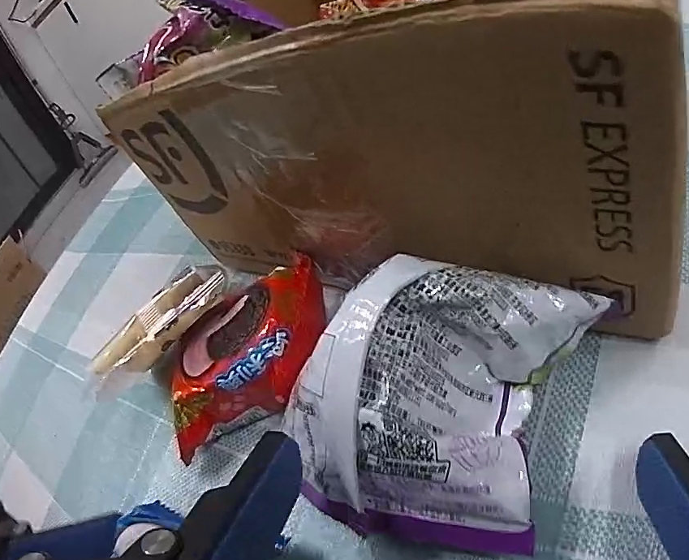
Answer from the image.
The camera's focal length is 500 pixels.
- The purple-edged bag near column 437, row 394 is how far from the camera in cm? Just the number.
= 13.2
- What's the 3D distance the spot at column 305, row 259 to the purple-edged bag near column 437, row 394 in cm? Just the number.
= 9.5
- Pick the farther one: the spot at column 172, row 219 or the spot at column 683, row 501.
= spot at column 172, row 219
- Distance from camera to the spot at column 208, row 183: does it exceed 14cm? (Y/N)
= Y
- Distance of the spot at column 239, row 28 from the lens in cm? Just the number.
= 16.9
